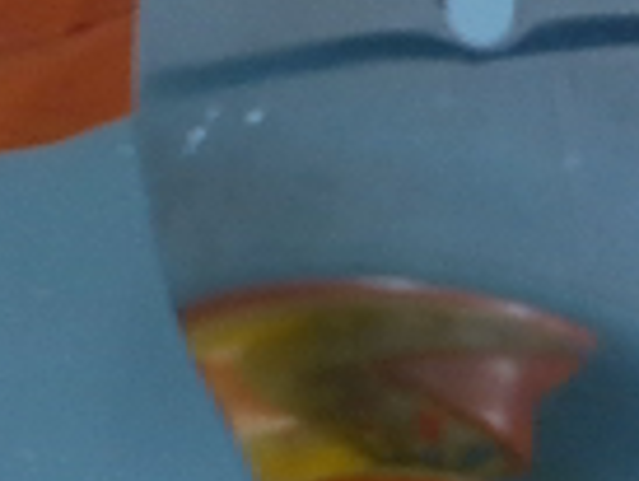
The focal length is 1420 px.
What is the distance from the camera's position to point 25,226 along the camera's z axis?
139 mm

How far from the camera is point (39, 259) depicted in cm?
13.8

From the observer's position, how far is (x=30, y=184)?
141 mm

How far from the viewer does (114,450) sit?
0.439 ft

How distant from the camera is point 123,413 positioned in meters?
0.135

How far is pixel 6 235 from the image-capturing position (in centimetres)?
13.8

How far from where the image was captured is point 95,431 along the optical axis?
13.4cm

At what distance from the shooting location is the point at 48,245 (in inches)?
5.47
